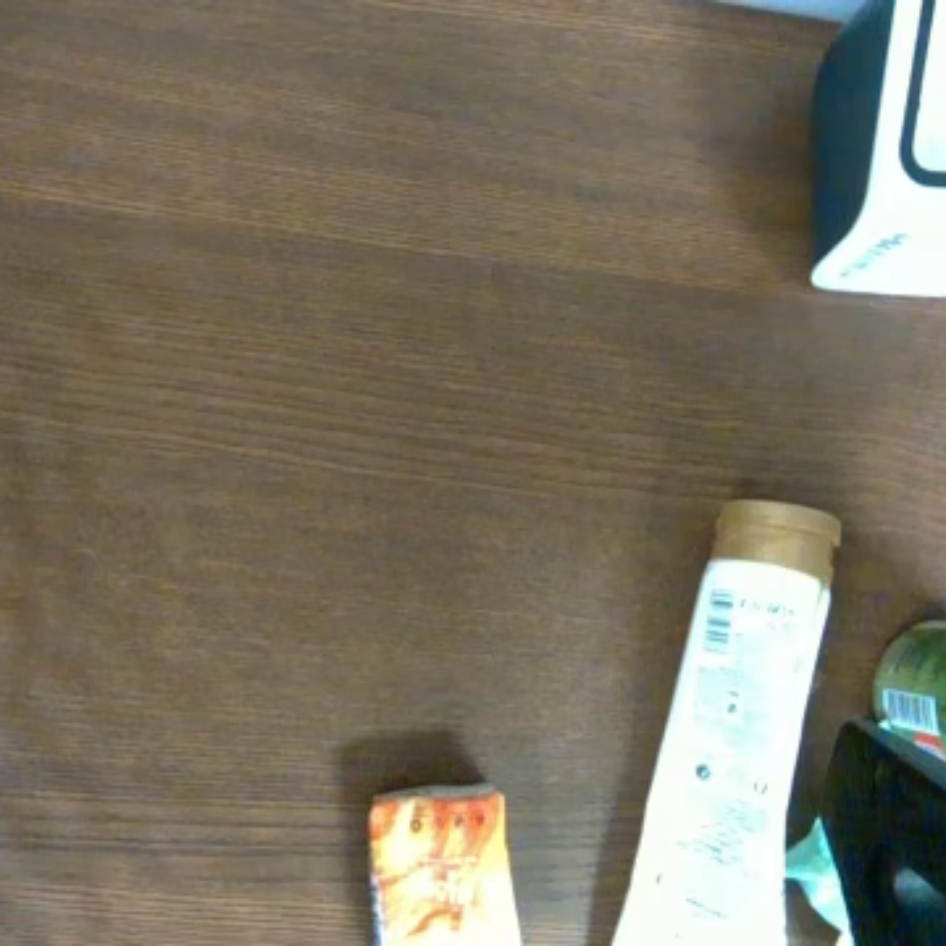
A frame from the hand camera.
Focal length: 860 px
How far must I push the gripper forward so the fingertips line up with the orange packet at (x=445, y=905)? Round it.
Moving straight along its axis, the tool tip reaches the level of the orange packet at (x=445, y=905) after 15 centimetres.
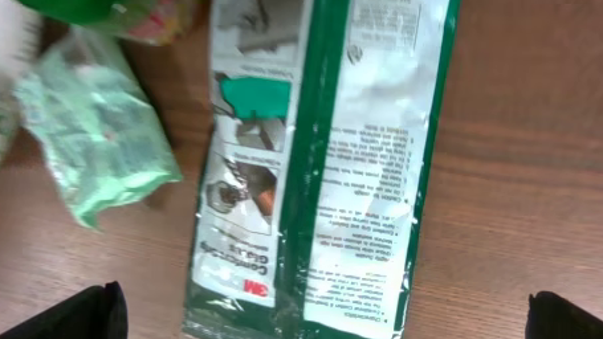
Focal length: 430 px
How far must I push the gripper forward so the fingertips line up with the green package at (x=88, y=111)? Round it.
Moving straight along its axis, the tool tip reaches the level of the green package at (x=88, y=111) after 18 centimetres.
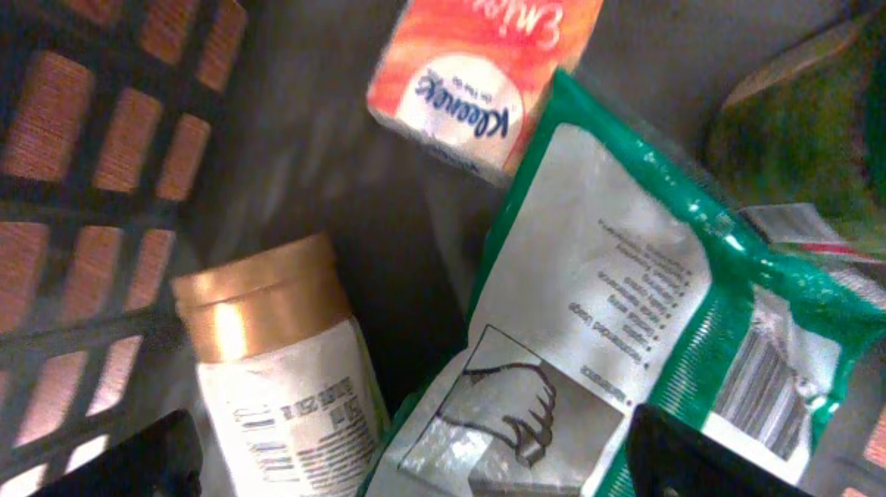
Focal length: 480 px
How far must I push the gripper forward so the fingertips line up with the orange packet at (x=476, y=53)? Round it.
Moving straight along its axis, the tool tip reaches the level of the orange packet at (x=476, y=53) after 8 centimetres.
